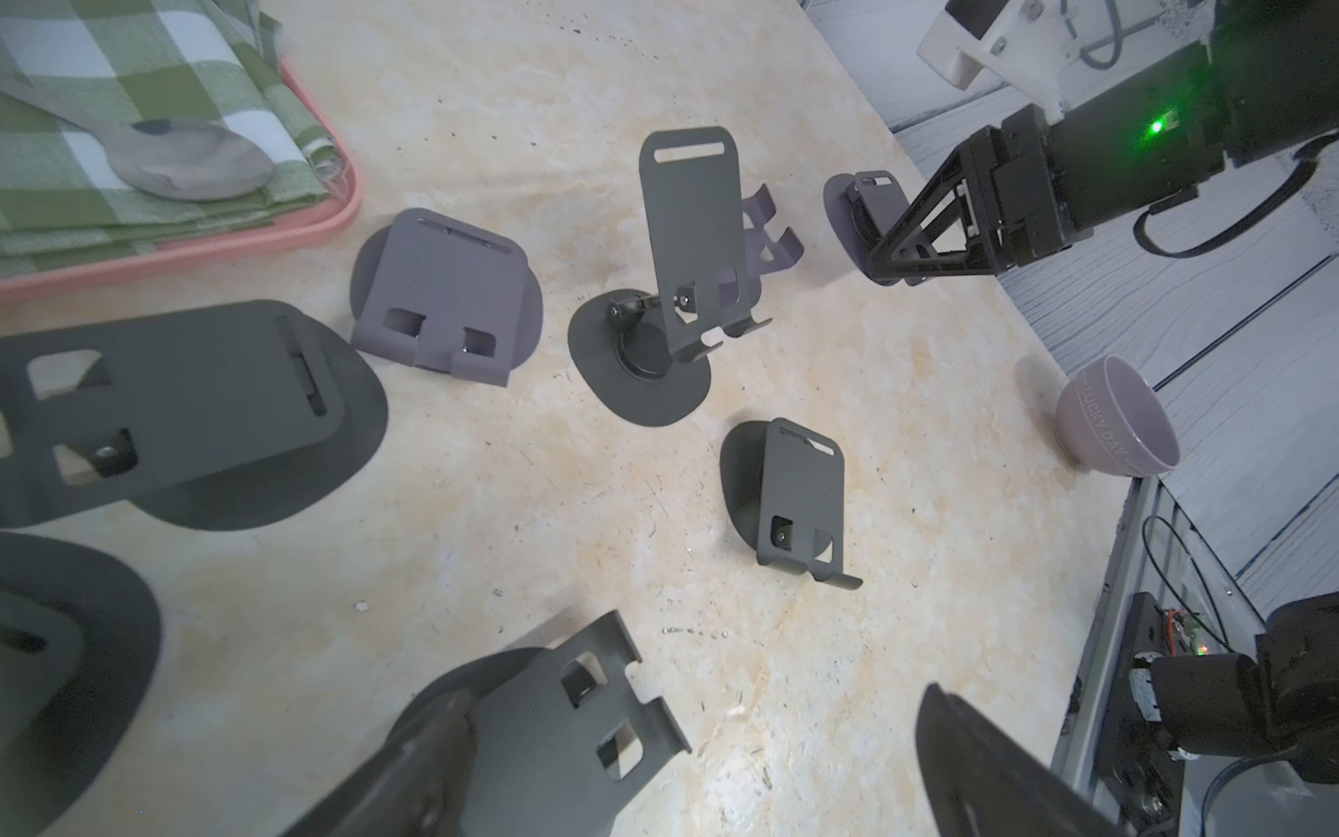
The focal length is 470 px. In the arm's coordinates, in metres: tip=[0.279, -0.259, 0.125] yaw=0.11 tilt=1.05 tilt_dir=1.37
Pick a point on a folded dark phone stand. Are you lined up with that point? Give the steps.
Folded dark phone stand: pixel (551, 731)
Spot straight below the gripper: (565, 712)
Offset right in the image: about -0.005 m
Offset up in the image: about -0.006 m
Image right, in the arm's axes = (cos(yaw), sin(yaw)) = (cos(0.11), sin(0.11)) = (0.994, 0.110)
Image up, in the arm's axes = (-sin(yaw), cos(yaw)) = (-0.110, 0.994)
Move = offset right * image right + offset up * image up = -0.005 * (0.994, 0.110) + (-0.006) * (-0.110, 0.994) = (-0.004, -0.007) m
Goal = tip + move = (0.279, -0.259) + (-0.004, -0.007) = (0.275, -0.266) m
Length of the move = sqrt((-0.004)^2 + (-0.007)^2) = 0.008 m
Lined up (within 0.02 m)? 0.008 < 0.02, so yes
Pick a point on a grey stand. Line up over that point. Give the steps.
Grey stand: pixel (692, 217)
Spot straight below the gripper: (565, 712)
Offset right in the image: about 0.014 m
Offset up in the image: about 0.170 m
Image right, in the arm's axes = (cos(yaw), sin(yaw)) = (cos(0.11), sin(0.11)) = (0.994, 0.110)
Image up, in the arm's axes = (-sin(yaw), cos(yaw)) = (-0.110, 0.994)
Move = offset right * image right + offset up * image up = 0.014 * (0.994, 0.110) + 0.170 * (-0.110, 0.994) = (-0.005, 0.171) m
Goal = tip + move = (0.279, -0.259) + (-0.005, 0.171) = (0.274, -0.088) m
Length of the move = sqrt((-0.005)^2 + 0.171^2) = 0.171 m
Lined up to begin with (within 0.02 m)? 0.171 >= 0.02, so no
